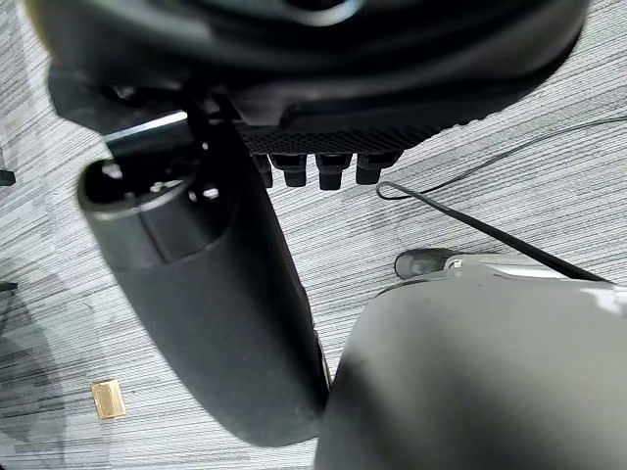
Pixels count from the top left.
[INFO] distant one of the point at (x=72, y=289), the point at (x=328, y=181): The point at (x=72, y=289)
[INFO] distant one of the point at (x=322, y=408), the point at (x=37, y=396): The point at (x=37, y=396)
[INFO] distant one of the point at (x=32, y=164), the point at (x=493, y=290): The point at (x=32, y=164)
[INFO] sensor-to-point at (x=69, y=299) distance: 95.4 centimetres
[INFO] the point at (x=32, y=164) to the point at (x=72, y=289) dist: 46.7 centimetres
